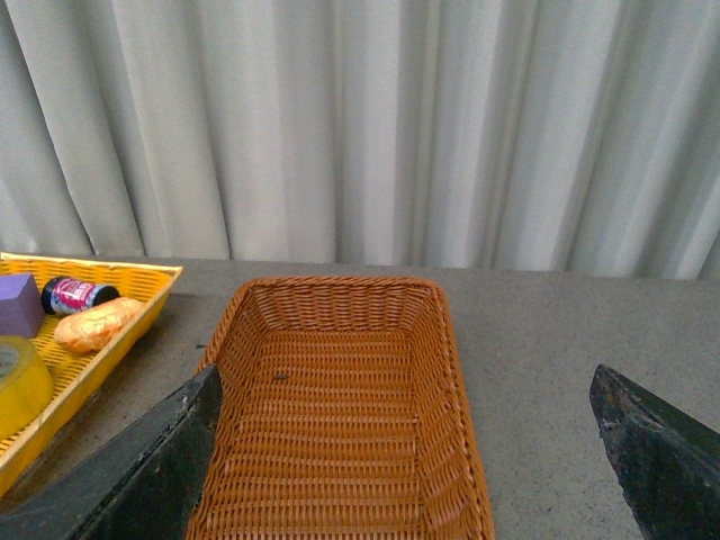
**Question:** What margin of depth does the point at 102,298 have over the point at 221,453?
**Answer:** It's 0.166 meters farther away.

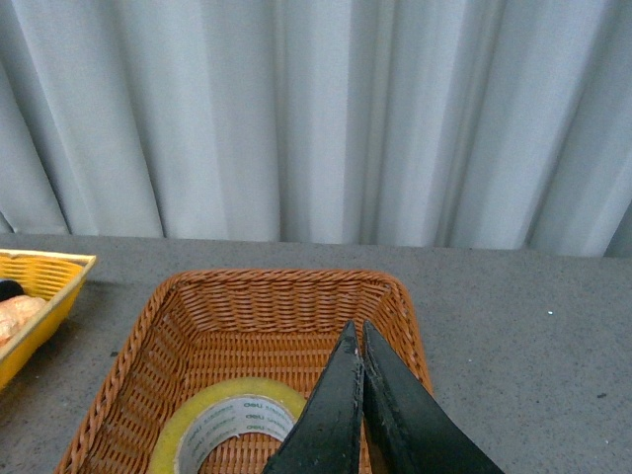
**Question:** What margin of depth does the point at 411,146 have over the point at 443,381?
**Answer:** It's 0.140 meters farther away.

